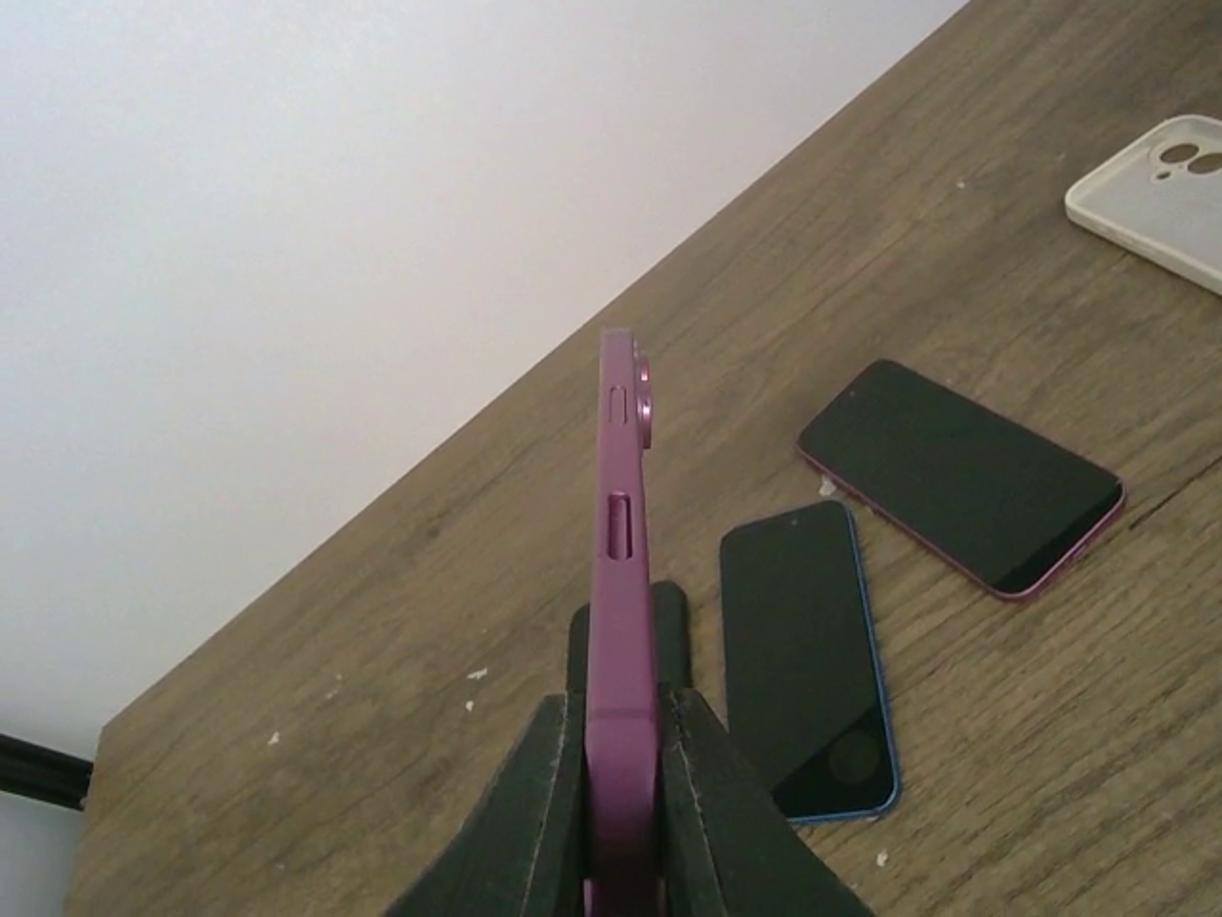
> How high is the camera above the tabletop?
~31.5 cm.
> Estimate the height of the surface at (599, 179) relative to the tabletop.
~8.5 cm.
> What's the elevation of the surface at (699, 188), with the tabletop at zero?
~2.5 cm.
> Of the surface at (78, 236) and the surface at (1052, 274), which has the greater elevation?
The surface at (78, 236).
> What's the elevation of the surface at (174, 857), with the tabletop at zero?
~0.0 cm.
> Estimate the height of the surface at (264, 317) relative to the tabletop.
~16.8 cm.
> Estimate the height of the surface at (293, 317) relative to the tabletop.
~15.5 cm.
